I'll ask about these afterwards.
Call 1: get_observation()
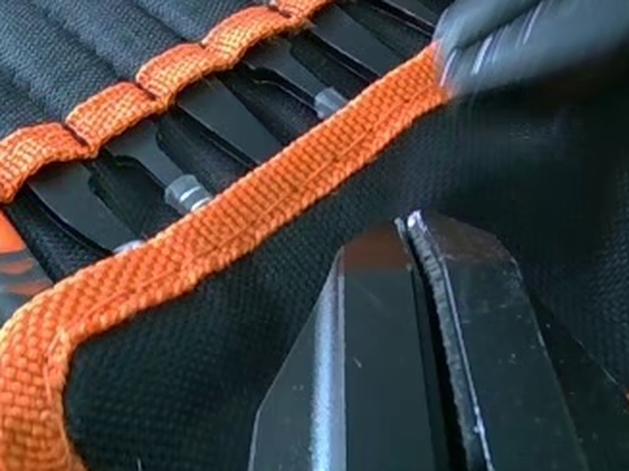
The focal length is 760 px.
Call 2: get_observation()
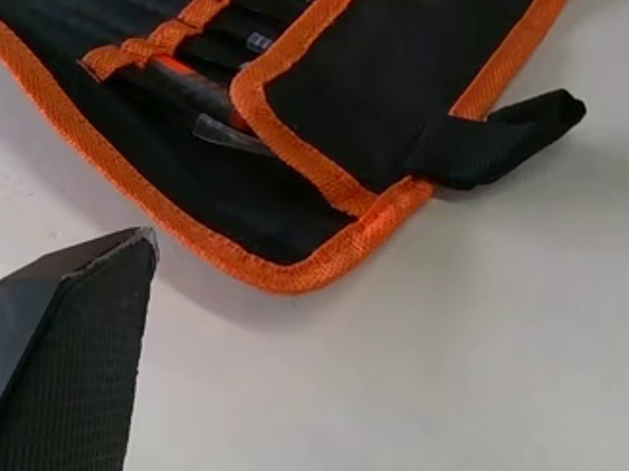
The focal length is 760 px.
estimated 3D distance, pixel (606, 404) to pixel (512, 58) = 11 centimeters
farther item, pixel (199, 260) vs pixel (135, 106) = pixel (135, 106)
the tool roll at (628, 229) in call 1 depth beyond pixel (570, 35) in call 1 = 3 centimeters
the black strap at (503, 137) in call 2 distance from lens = 21 centimeters
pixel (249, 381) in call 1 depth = 9 centimeters
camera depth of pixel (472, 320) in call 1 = 7 centimeters
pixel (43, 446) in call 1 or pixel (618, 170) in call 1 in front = pixel (43, 446) in call 1
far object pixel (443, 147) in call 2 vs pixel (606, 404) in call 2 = pixel (443, 147) in call 2
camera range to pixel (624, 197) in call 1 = 11 centimeters
